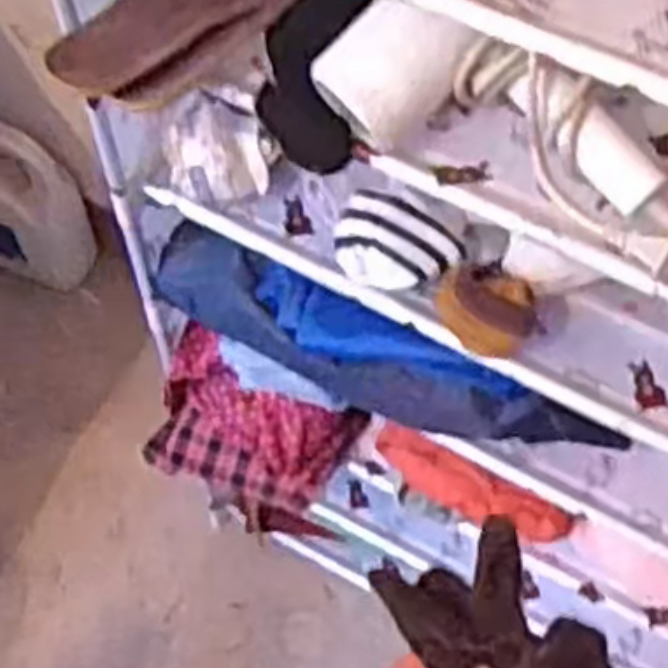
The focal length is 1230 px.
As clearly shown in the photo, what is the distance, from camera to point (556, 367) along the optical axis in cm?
87.5

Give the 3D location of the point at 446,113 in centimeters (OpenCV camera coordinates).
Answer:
(6.9, -13.6, 75.5)

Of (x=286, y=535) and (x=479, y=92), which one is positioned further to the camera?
(x=286, y=535)

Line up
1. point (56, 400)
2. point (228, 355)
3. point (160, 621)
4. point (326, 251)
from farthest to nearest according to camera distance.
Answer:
1. point (56, 400)
2. point (160, 621)
3. point (228, 355)
4. point (326, 251)

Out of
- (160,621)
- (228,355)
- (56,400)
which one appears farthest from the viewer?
(56,400)

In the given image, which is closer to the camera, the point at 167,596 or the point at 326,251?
the point at 326,251

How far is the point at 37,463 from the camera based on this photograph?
5.730 ft

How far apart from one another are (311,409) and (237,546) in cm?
47.3

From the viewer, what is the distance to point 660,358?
34.23 inches

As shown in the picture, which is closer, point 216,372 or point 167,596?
point 216,372

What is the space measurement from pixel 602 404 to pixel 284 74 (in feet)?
1.03

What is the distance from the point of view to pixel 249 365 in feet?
3.55

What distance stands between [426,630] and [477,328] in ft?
1.25

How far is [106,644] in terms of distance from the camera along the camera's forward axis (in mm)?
1445

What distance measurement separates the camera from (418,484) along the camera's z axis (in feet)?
3.67

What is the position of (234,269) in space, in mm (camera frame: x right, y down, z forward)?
(-84, -54, 1022)

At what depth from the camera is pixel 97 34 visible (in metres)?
0.79

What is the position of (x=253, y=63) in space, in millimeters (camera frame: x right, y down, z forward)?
(-53, -177, 801)

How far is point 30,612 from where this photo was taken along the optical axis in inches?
57.94

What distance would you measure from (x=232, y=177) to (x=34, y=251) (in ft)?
2.48

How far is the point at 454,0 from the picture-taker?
2.022ft

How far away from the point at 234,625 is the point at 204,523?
12.9 centimetres

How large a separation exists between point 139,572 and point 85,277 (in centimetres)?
40.3
